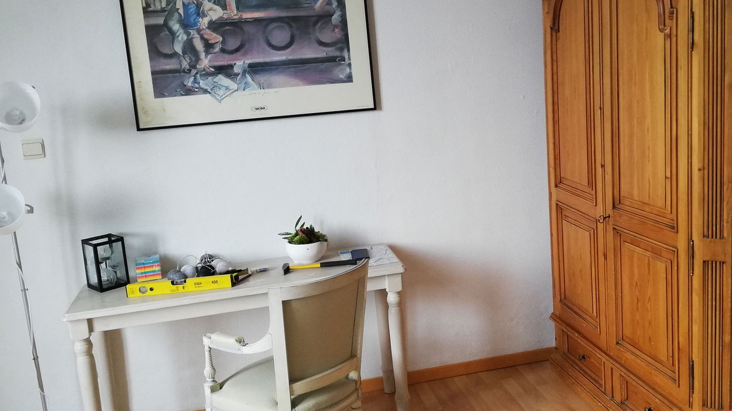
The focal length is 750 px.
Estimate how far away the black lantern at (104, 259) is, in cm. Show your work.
Opposite edges: (102, 234), (109, 290)
True span ≈ 22.9 cm
Span in pixels = √((109 - 102)² + (290 - 234)²) = 56 px
Distance = focal length · true span / span in pixels = 750 · 22.9 / 56 = 306.7 cm
